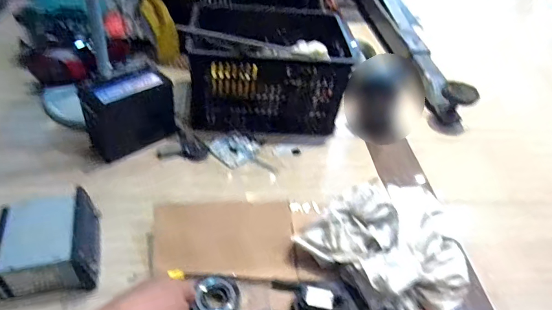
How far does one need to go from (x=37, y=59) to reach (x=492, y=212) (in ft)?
4.898

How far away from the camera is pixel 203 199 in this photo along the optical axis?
1.150m

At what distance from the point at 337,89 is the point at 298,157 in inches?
9.58

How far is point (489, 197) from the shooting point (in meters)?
1.392

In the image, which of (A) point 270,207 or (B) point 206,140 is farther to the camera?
(B) point 206,140

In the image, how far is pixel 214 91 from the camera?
1.251m

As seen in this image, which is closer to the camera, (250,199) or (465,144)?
(250,199)

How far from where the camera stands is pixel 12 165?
4.084 ft

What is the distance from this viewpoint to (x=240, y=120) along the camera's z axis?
51.68 inches

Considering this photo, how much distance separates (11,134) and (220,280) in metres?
0.952

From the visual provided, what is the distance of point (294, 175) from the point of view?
123.4 cm

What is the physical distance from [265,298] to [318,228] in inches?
8.12

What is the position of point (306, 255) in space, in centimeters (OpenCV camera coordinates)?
(7.2, 23.9, 95.3)

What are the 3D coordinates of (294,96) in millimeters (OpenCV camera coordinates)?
(56, -184, 1271)

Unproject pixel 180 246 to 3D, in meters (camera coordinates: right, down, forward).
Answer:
(-0.226, 0.217, 0.945)

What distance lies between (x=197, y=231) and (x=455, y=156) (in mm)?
978

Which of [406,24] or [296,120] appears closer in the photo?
[296,120]

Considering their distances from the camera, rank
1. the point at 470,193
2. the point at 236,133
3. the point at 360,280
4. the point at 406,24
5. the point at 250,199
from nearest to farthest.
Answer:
the point at 360,280 < the point at 250,199 < the point at 236,133 < the point at 470,193 < the point at 406,24

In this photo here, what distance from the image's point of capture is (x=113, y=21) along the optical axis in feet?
4.910

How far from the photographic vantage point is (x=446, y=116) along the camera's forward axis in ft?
4.797

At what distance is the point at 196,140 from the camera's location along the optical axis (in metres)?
1.259

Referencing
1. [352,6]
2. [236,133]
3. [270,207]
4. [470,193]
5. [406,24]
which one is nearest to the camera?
[270,207]

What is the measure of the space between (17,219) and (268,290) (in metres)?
0.580
